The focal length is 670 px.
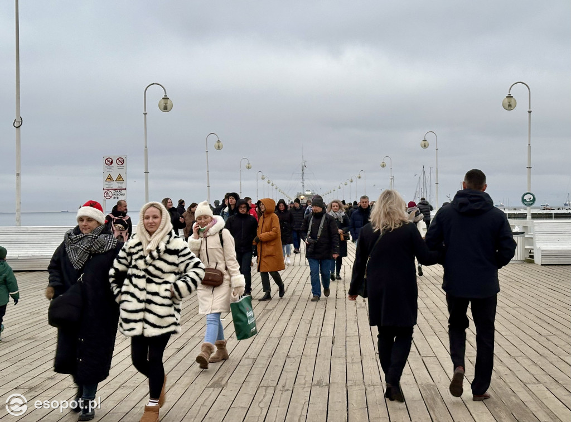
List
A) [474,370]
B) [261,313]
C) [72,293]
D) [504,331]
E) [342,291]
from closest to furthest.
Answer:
[72,293] → [474,370] → [504,331] → [261,313] → [342,291]

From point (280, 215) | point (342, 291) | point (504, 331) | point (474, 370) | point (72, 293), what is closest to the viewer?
point (72, 293)

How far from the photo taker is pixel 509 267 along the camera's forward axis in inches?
695

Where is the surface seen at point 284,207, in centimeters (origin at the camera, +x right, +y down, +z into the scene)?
(-3, -9, 1667)

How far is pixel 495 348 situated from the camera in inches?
301

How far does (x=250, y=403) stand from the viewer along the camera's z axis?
553 cm

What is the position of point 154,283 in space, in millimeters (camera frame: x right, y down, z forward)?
(-993, 553, 5078)

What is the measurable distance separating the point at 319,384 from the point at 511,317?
15.5 ft

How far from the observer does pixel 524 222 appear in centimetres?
1912

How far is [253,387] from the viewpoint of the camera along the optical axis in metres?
6.06

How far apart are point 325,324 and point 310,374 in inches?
117

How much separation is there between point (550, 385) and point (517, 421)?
1.22m

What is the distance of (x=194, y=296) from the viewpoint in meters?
13.0

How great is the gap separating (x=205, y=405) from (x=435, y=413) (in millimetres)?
1844

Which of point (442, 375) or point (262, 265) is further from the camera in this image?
point (262, 265)

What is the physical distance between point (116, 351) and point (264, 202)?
4.40 metres

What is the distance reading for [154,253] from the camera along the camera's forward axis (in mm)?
5070

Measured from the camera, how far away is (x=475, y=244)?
17.7ft

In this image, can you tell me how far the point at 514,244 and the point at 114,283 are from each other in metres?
3.21

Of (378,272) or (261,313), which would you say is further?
(261,313)

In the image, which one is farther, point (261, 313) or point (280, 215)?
point (280, 215)

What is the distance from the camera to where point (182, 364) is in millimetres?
7059

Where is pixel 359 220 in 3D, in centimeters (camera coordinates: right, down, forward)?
(166, 20, 1487)
